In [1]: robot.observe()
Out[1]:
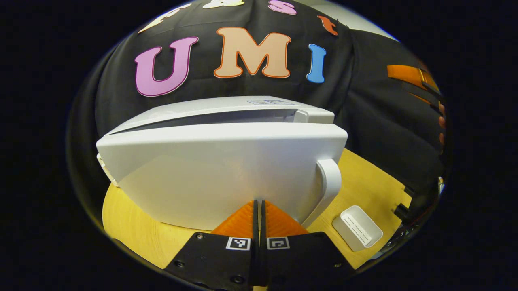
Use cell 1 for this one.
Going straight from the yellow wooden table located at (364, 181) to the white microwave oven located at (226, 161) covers 49.0 cm.
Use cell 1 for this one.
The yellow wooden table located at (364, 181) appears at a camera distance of 34.1 cm.
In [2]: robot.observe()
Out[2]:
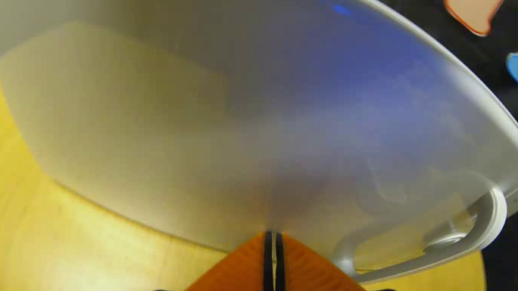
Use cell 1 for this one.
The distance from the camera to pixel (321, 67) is 52.5 cm.
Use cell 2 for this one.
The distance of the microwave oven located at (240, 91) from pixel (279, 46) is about 2.0 cm.
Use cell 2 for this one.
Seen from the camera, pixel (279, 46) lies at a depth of 6.1 cm.
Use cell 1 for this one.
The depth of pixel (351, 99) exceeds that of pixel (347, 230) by 49.1 cm.
